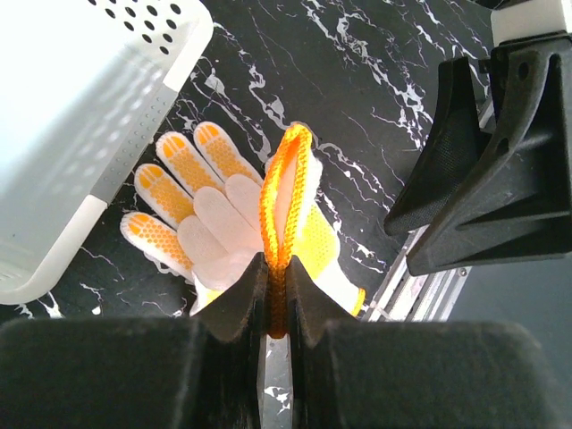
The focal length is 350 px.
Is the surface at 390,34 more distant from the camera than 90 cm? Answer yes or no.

no

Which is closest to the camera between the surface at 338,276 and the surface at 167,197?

The surface at 167,197 is in front.

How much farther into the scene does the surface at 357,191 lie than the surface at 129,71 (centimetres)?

8.4 cm farther.

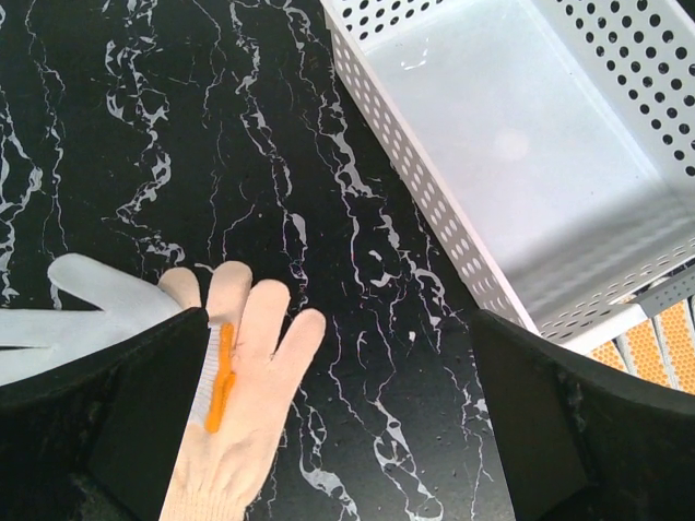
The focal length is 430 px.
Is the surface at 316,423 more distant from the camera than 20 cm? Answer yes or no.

yes

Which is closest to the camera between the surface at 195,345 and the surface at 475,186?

The surface at 195,345 is in front.

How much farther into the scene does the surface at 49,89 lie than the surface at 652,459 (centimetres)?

30.7 cm farther.

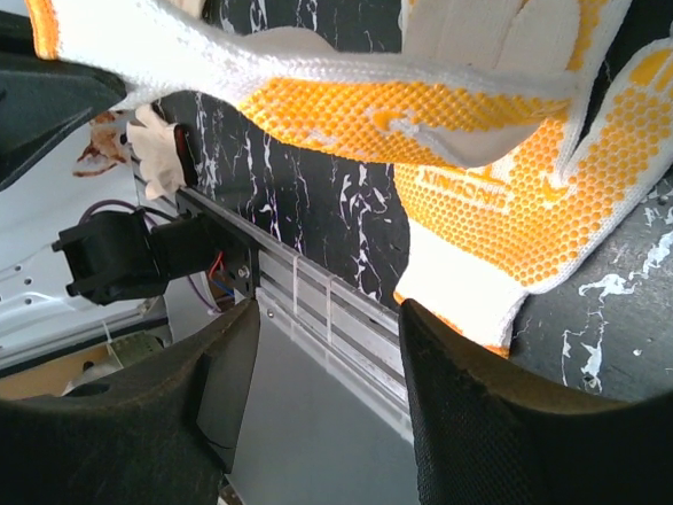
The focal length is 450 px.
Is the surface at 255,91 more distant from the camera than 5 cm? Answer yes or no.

yes

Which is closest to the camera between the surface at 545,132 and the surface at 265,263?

The surface at 545,132 is in front.

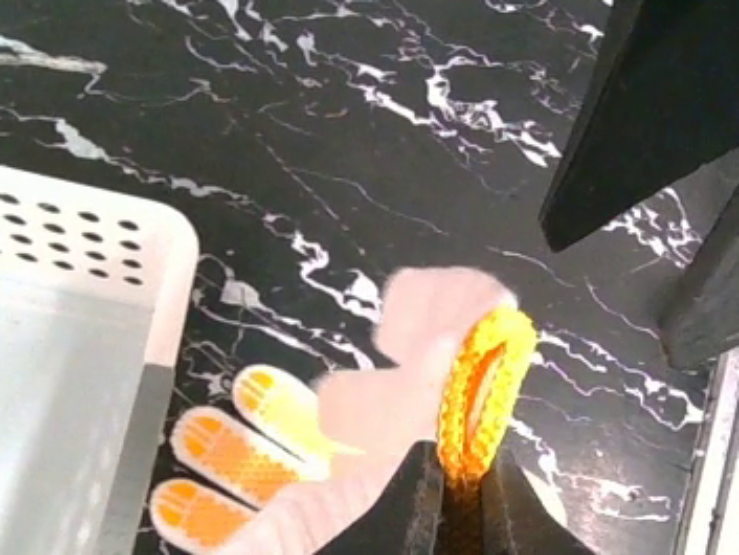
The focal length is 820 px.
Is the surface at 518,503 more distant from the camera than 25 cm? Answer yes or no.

no

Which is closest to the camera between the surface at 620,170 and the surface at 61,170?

The surface at 620,170 is in front.

